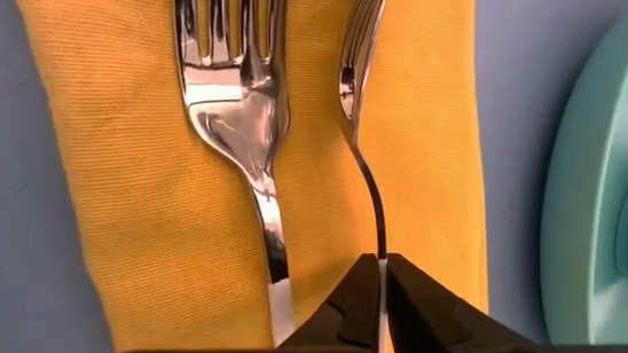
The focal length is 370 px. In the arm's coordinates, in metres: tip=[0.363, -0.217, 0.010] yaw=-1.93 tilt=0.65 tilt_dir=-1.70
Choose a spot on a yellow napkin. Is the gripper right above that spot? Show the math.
Yellow napkin: pixel (146, 197)
Spot straight below the gripper: (355, 255)
Offset right in the picture ≈ -0.056 m
Offset up in the picture ≈ 0.025 m
Picture right, in the arm's axes = (cos(yaw), sin(yaw)) = (cos(-1.93), sin(-1.93)) = (-0.352, -0.936)
Picture up, in the arm's axes = (-sin(yaw), cos(yaw)) = (0.936, -0.352)
Move = offset right · picture right + offset up · picture up = -0.056 · (-0.352, -0.936) + 0.025 · (0.936, -0.352) = (0.043, 0.044) m
New position = tip + move = (0.363, -0.217) + (0.043, 0.044) = (0.406, -0.173) m
Length of the move = √(0.043² + 0.044²) = 0.062 m
Lined up (within 0.02 m)? 0.062 ≥ 0.02, so no
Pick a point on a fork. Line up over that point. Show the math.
Fork: pixel (230, 93)
Spot straight below the gripper: (355, 255)
Offset right in the picture ≈ -0.035 m
Offset up in the picture ≈ 0.048 m
Picture right, in the arm's axes = (cos(yaw), sin(yaw)) = (cos(-1.93), sin(-1.93)) = (-0.352, -0.936)
Picture up, in the arm's axes = (-sin(yaw), cos(yaw)) = (0.936, -0.352)
Move = offset right · picture right + offset up · picture up = -0.035 · (-0.352, -0.936) + 0.048 · (0.936, -0.352) = (0.057, 0.016) m
New position = tip + move = (0.363, -0.217) + (0.057, 0.016) = (0.420, -0.201) m
Length of the move = √(0.057² + 0.016²) = 0.059 m
Already lined up (within 0.02 m)? 0.059 ≥ 0.02, so no
